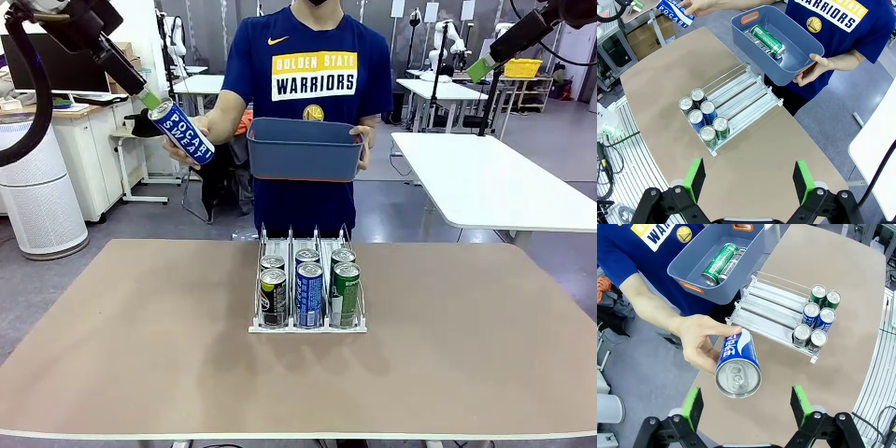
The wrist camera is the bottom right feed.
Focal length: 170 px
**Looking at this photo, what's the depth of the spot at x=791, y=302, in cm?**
65.5 cm

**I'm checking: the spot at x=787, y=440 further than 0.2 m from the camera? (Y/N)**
Y

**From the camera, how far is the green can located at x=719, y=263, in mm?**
420 mm

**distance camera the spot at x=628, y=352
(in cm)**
187.4 cm

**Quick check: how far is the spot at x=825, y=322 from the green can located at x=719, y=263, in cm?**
35.0 cm

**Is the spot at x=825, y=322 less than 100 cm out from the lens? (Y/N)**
Y

